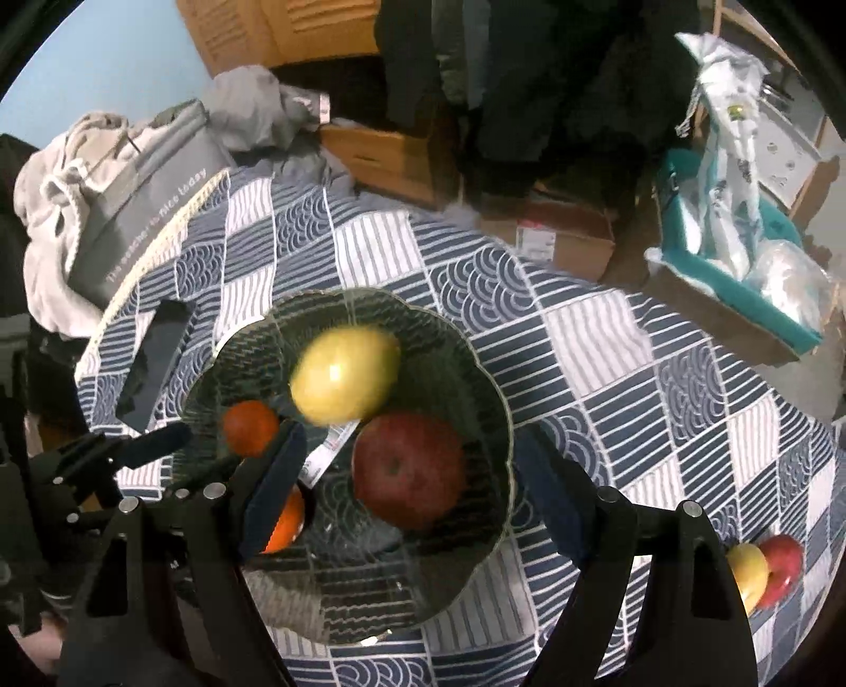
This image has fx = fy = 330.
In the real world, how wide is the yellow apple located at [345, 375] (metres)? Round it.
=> 0.07 metres
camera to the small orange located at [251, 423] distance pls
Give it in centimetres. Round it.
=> 21 centimetres
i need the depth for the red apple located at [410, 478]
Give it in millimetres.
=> 160 millimetres
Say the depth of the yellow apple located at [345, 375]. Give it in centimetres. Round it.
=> 20 centimetres
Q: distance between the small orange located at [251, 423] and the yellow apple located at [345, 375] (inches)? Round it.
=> 3 inches
